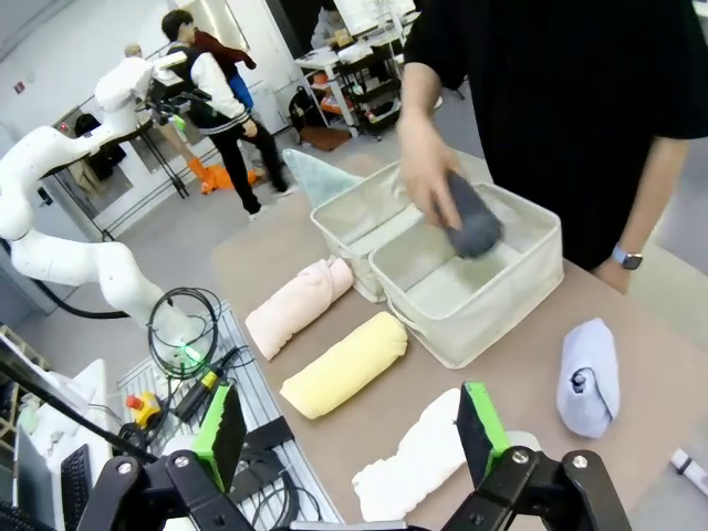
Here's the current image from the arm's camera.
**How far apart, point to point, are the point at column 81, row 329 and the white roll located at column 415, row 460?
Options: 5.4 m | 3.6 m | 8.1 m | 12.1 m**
3.6 m

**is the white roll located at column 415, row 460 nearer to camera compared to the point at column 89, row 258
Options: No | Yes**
Yes

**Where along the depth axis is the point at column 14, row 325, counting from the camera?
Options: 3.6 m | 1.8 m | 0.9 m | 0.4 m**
3.6 m

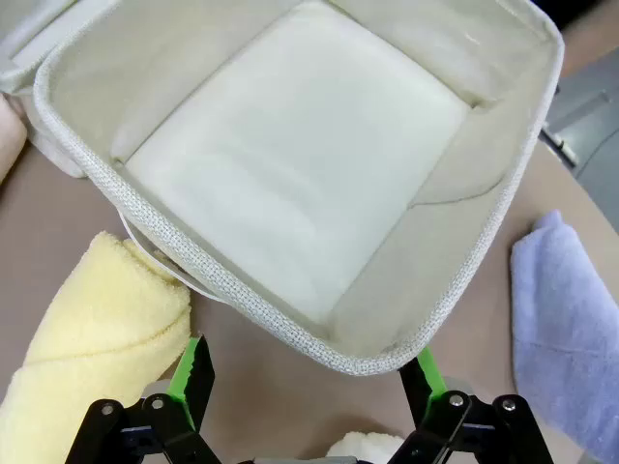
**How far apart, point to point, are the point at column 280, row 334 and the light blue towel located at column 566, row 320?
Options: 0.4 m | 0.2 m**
0.2 m

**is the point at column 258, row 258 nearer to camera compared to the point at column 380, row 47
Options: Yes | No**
Yes

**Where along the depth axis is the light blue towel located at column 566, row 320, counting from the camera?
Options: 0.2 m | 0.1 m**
0.2 m

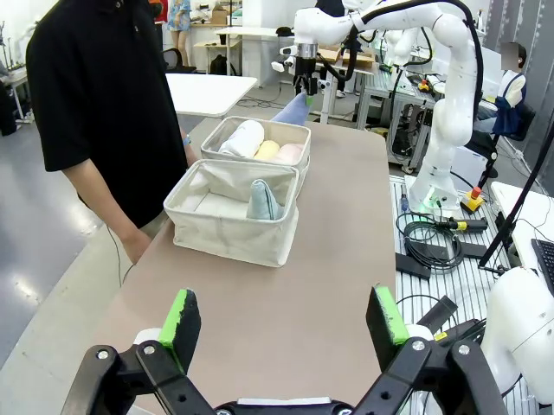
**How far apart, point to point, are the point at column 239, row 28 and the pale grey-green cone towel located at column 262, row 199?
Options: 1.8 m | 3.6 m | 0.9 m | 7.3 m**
3.6 m

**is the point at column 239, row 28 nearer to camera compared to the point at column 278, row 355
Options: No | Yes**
No

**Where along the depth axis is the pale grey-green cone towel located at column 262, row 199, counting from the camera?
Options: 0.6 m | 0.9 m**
0.6 m

